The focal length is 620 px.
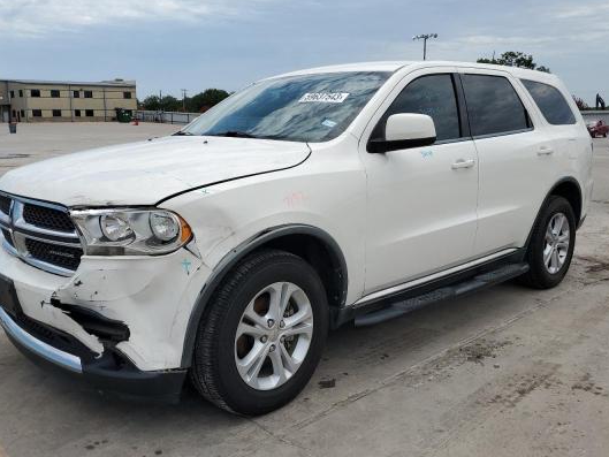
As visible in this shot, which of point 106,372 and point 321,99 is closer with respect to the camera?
point 106,372

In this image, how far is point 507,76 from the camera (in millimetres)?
4933

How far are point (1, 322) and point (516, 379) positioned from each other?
2.92 metres

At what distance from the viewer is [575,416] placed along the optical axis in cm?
321

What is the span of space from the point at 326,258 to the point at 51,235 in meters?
1.42

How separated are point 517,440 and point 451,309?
1992 millimetres

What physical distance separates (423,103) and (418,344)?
1.59 m

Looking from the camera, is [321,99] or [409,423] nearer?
[409,423]

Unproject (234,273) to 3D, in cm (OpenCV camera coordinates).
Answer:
(-33, 21, 288)

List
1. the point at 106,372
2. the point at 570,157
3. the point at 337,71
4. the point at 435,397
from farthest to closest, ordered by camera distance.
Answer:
the point at 570,157, the point at 337,71, the point at 435,397, the point at 106,372

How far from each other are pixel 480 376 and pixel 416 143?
1.43m

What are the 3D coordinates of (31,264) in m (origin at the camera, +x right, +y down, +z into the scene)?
(-1.35, 0.18, 3.06)

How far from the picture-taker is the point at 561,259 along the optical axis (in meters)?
5.50

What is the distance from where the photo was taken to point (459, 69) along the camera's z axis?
4435mm

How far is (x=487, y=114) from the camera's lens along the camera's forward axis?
456 centimetres

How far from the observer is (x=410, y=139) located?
138 inches

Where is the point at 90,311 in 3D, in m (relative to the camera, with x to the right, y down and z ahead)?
(-0.93, 0.36, 2.69)

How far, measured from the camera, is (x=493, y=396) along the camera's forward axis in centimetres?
342

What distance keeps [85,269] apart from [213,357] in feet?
2.24

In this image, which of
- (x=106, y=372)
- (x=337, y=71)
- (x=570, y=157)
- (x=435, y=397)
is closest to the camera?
(x=106, y=372)

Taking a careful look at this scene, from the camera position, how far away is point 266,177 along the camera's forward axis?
118 inches

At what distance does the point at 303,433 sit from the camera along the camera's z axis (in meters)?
3.02

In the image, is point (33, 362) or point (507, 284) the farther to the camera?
point (507, 284)
